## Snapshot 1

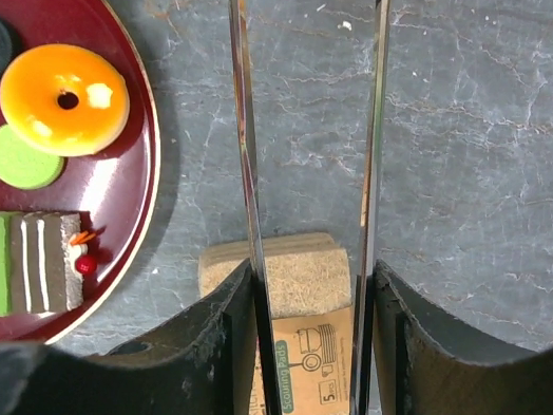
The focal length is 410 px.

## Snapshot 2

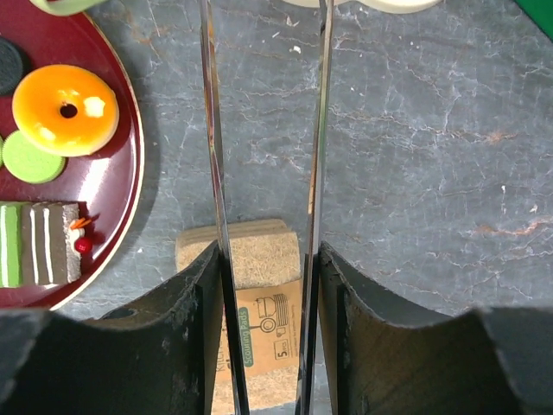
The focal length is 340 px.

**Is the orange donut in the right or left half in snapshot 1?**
Left.

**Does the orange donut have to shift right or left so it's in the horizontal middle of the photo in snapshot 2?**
Right.

